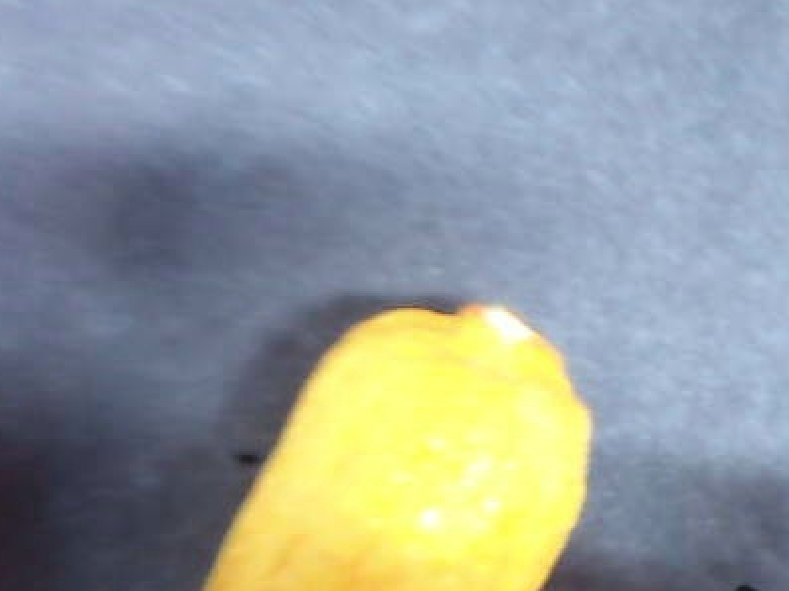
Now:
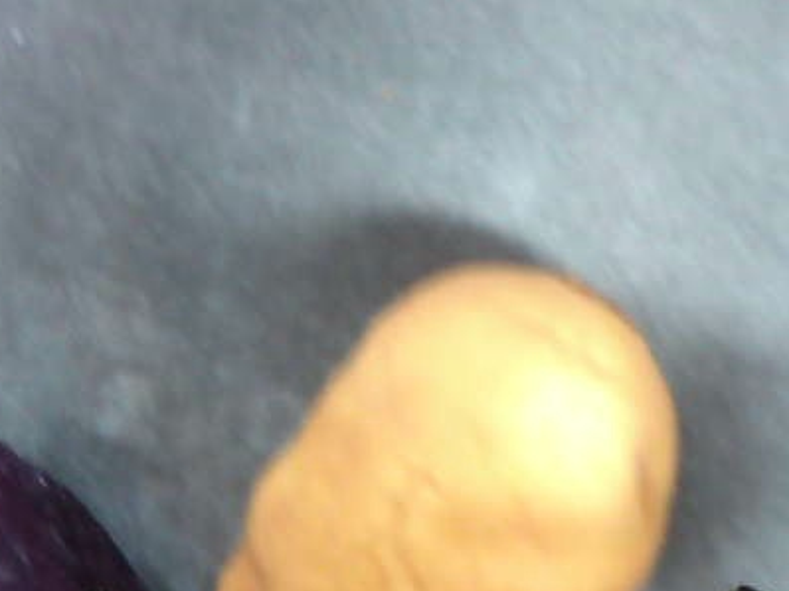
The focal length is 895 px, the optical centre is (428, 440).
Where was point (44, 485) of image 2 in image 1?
out of view
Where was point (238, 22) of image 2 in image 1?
out of view
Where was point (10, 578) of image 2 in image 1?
out of view
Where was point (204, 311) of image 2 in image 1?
out of view
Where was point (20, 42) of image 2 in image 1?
out of view
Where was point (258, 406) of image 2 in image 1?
out of view
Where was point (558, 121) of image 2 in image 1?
out of view
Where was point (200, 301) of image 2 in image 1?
out of view
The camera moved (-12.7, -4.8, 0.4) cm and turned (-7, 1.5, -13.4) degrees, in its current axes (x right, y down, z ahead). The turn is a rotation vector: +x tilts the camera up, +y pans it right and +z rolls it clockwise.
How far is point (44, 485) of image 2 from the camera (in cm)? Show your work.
Match in image 1: out of view, so can't triangulate
Depth: about 19.5 cm
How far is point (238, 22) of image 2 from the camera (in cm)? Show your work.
Match in image 1: out of view, so can't triangulate
Depth: about 18.8 cm
